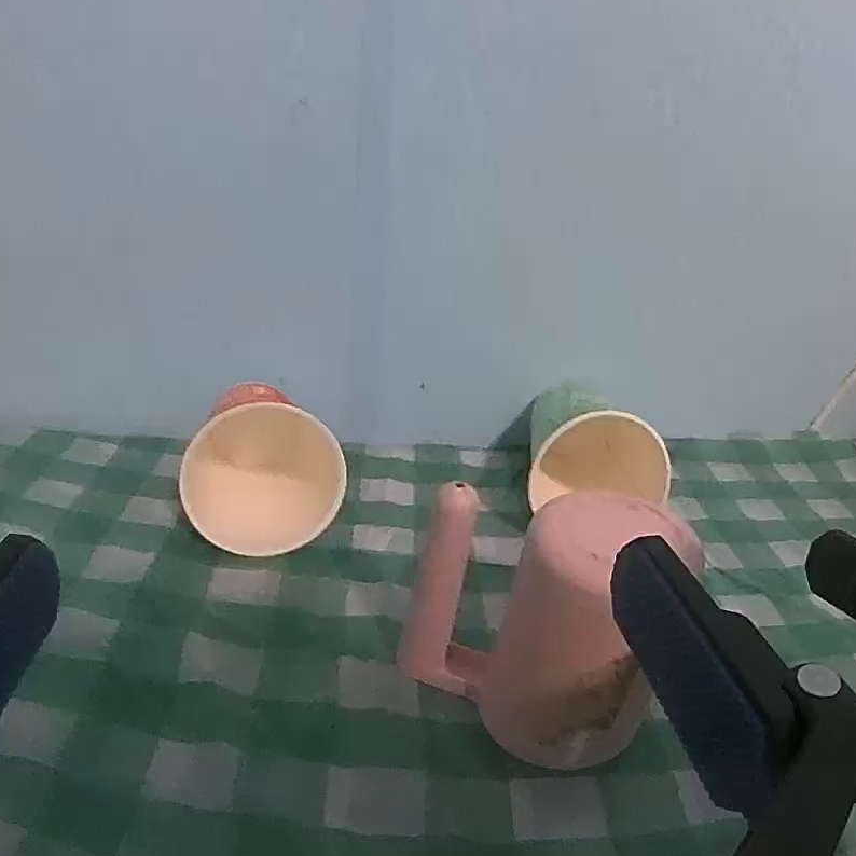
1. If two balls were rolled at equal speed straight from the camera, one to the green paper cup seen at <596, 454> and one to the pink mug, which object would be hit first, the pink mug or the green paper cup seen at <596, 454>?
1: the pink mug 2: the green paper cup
1
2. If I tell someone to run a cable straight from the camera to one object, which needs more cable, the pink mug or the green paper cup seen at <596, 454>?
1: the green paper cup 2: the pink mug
1
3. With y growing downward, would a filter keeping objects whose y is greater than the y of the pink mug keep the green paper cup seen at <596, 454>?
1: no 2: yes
1
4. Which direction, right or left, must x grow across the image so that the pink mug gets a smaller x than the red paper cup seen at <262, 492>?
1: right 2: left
2
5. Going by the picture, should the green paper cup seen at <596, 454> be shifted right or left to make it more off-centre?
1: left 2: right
2
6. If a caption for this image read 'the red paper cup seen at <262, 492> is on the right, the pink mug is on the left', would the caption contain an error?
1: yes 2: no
1
